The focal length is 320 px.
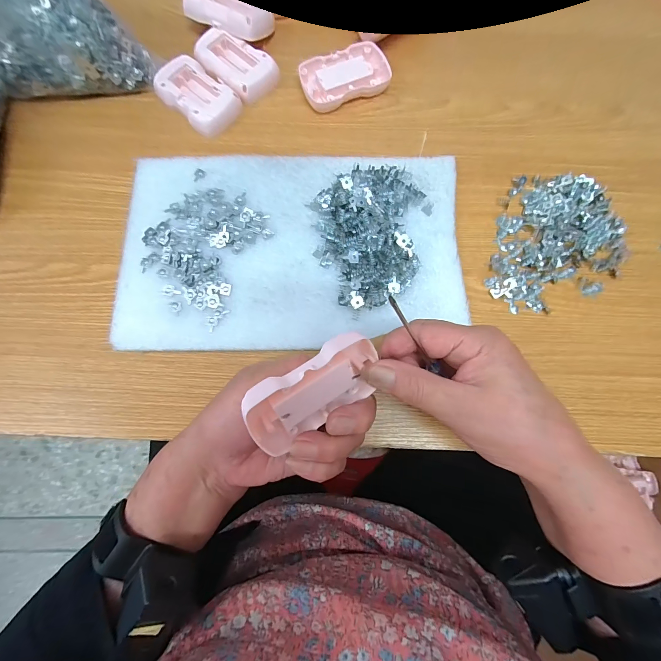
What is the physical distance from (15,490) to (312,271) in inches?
54.20

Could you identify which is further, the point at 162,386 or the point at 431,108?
the point at 431,108

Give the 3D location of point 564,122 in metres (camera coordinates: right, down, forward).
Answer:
(0.246, -0.218, 0.336)

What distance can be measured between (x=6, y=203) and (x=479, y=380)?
0.452 metres

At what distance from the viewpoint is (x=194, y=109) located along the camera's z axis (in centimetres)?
31.2

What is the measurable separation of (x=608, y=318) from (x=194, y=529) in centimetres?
38.9

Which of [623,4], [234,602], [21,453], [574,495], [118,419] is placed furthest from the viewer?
[21,453]

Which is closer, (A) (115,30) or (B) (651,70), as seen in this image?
(A) (115,30)

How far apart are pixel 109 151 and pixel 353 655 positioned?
46.6 centimetres

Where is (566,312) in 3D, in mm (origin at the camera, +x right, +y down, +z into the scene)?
(215, -16, 293)

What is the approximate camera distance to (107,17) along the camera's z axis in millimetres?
290

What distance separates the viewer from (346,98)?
1.075ft

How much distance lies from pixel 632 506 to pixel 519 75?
0.406m

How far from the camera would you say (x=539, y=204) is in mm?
307

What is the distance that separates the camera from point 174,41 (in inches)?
13.87

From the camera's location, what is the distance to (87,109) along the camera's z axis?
33.4cm

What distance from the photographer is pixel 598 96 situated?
1.115 feet

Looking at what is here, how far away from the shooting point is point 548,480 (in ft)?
0.593

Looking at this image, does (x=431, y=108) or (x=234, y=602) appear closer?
(x=234, y=602)

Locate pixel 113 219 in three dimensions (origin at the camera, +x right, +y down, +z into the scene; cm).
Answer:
(-20.9, -10.8, 30.9)

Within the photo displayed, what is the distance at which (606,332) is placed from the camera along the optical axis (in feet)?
0.956

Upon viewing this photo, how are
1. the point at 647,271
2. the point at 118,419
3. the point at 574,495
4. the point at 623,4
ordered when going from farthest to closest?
1. the point at 623,4
2. the point at 647,271
3. the point at 118,419
4. the point at 574,495

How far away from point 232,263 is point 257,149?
0.414ft
